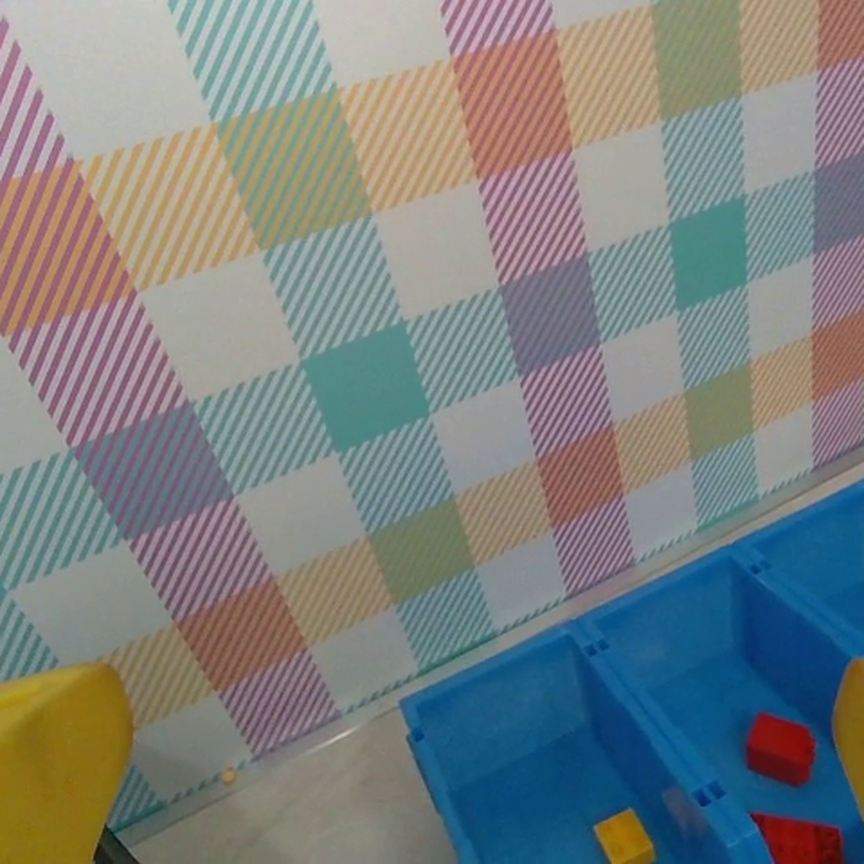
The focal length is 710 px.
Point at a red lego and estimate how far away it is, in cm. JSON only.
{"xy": [782, 746], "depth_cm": 51.8}
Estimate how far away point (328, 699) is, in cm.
68.5
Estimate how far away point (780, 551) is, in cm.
61.1
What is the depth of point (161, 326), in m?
0.496
